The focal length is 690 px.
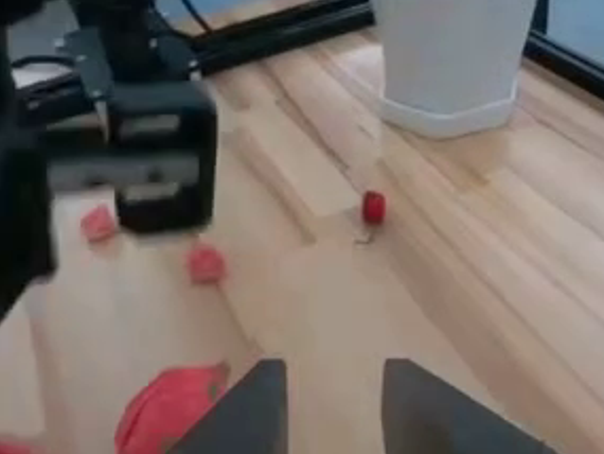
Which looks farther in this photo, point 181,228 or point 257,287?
point 257,287

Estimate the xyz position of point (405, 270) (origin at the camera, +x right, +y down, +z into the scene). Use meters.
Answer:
(0.074, 0.031, 0.494)

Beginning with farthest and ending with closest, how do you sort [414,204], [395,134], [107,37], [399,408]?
[107,37], [395,134], [414,204], [399,408]

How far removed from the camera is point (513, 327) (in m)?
0.439

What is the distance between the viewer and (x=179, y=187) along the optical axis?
0.833ft

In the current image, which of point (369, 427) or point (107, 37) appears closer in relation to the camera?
point (369, 427)

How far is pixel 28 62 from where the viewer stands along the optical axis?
850mm

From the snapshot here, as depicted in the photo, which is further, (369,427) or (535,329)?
(535,329)

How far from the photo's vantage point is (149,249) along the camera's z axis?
548 mm

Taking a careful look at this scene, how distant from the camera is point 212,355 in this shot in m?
0.451

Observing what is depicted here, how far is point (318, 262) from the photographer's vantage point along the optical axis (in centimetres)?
51.1

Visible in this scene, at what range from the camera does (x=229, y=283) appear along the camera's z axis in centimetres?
50.7

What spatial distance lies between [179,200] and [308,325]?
0.224 meters

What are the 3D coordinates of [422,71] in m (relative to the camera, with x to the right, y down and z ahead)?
(0.101, -0.130, 0.587)

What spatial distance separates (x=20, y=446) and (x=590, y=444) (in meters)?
0.332

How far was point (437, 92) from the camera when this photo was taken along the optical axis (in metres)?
0.596

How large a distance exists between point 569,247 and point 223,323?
249 mm

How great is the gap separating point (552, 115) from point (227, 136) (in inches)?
11.81

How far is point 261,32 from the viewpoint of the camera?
82.6 cm

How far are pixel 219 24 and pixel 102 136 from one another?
0.665 m

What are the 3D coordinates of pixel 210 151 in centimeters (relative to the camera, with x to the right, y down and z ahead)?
(-3.2, -2.6, 24.3)

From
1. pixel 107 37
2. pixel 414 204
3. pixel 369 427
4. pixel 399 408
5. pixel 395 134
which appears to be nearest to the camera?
pixel 399 408

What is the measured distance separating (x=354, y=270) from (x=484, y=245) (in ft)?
0.314
